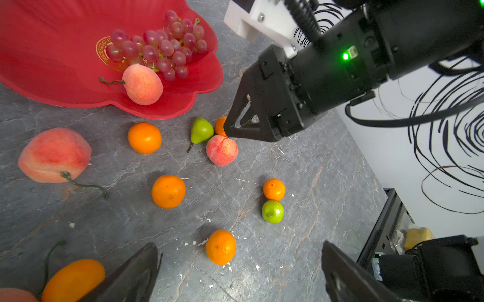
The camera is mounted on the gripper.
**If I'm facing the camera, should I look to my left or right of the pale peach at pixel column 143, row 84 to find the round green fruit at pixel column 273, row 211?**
left

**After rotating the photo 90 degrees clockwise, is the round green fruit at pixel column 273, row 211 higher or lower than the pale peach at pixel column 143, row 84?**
lower

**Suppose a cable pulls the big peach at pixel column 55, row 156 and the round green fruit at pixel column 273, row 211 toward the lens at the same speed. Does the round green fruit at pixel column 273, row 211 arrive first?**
no

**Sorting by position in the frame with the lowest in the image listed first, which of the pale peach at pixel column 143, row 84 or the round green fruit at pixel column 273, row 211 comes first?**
the round green fruit

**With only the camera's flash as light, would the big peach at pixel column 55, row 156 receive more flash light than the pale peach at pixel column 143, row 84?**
yes

